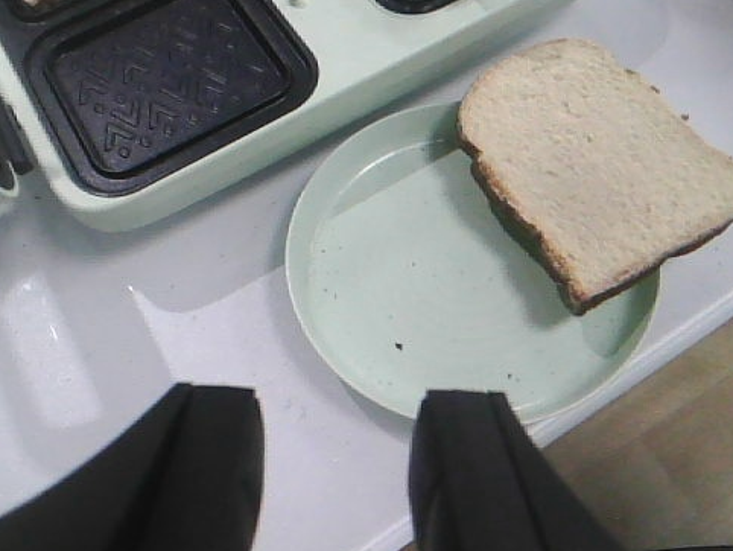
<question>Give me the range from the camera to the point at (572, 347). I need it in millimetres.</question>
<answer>I'd say 371 mm.</answer>
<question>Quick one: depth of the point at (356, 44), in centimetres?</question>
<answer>I'd say 38.9 cm.</answer>
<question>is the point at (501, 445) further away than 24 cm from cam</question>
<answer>no</answer>
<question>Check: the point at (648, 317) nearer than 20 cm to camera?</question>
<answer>no</answer>
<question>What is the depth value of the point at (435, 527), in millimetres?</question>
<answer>That's 93 mm.</answer>
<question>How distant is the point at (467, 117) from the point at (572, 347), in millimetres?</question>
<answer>128 mm</answer>
